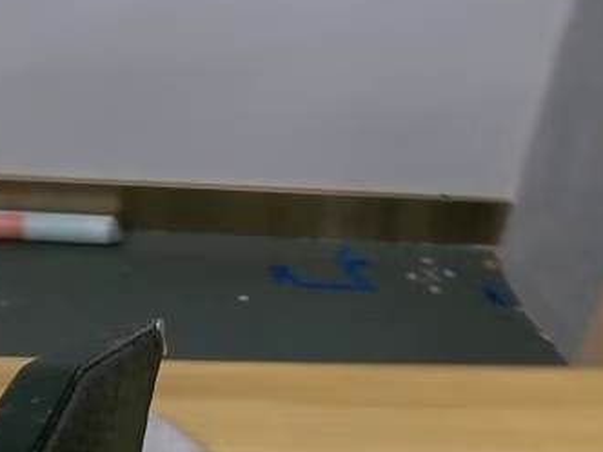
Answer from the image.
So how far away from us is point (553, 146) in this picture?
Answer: 0.945 m
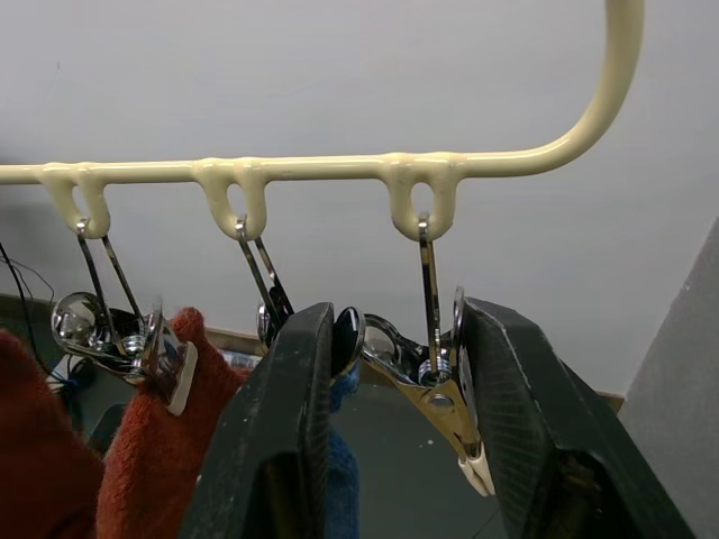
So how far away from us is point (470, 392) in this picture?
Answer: 0.114 m
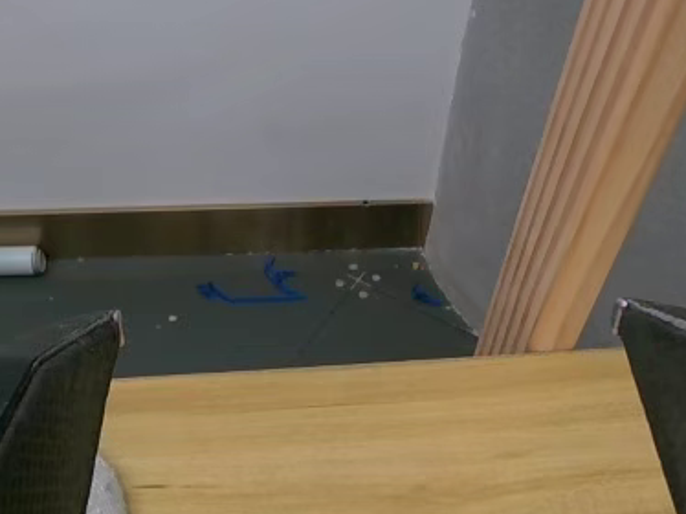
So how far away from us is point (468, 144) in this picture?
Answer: 1.002 m
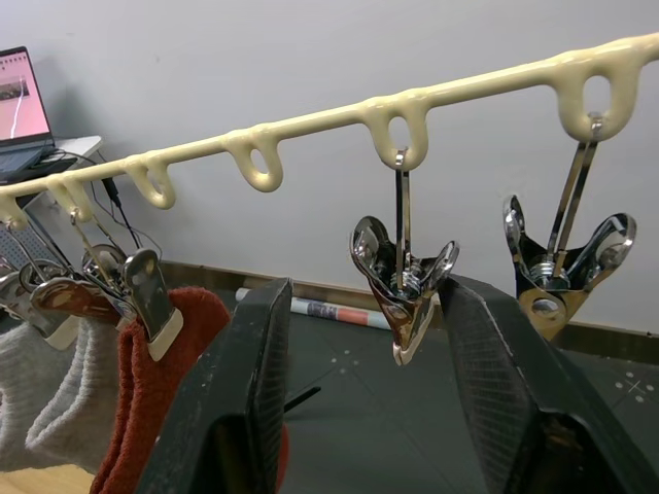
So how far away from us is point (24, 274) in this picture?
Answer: 0.138 m
